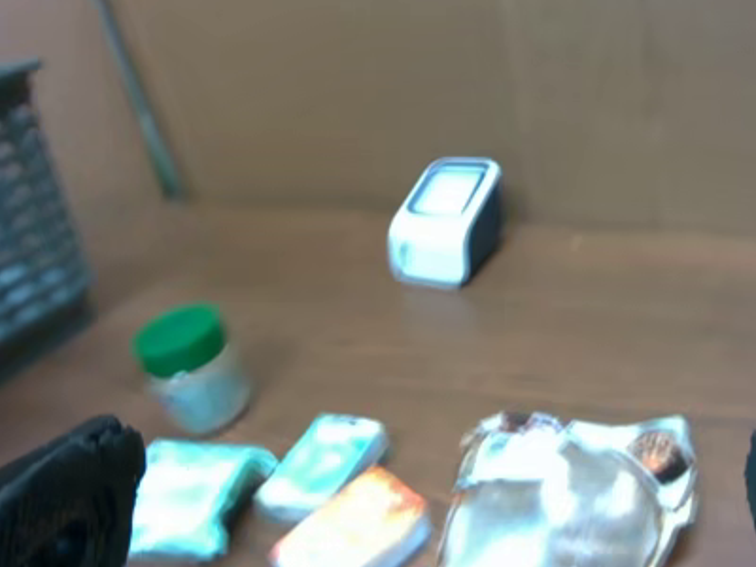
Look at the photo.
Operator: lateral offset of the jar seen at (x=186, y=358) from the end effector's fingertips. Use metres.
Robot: 0.198 m left or so.
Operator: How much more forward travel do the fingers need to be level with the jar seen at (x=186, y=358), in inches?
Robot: About 11.4 in along the axis.
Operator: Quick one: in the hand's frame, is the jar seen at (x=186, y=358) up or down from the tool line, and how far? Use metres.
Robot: The TCP, moving up or down in the end effector's frame to center on the jar seen at (x=186, y=358), needs to go 0.200 m down.
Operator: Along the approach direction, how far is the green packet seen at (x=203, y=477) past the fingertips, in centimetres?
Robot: Looks like 21.5 cm.
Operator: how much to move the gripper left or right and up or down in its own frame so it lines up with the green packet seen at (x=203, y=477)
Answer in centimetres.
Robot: The gripper should go 16.3 cm left and 23.6 cm down.
